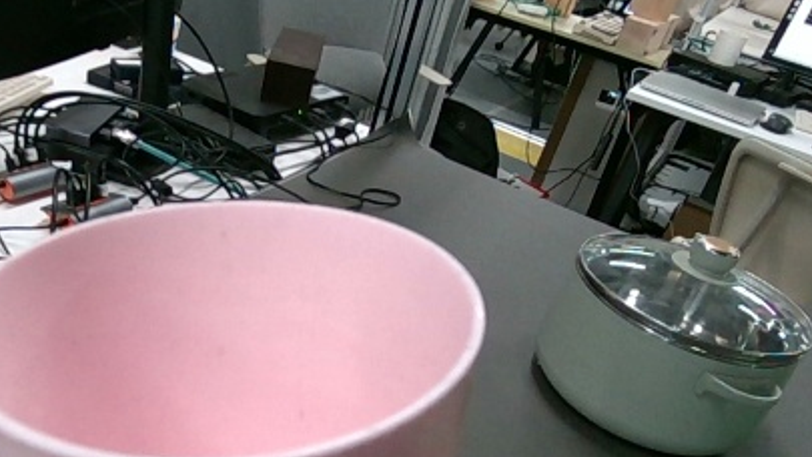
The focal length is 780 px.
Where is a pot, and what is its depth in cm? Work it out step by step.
Pixel: (664, 343)
Opposite edges: (576, 281), (775, 402)
Span in pixels = sqrt((775 - 576)^2 + (402 - 281)^2) = 233 px
Physical span: about 21.0 cm
Distance from the camera = focal length * physical span / span in pixels = 780 * 21.0 / 233 = 70.3 cm
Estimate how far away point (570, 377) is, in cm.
80.2
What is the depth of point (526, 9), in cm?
256.7
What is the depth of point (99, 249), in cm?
12.7
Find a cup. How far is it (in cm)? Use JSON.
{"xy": [211, 393], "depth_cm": 14.5}
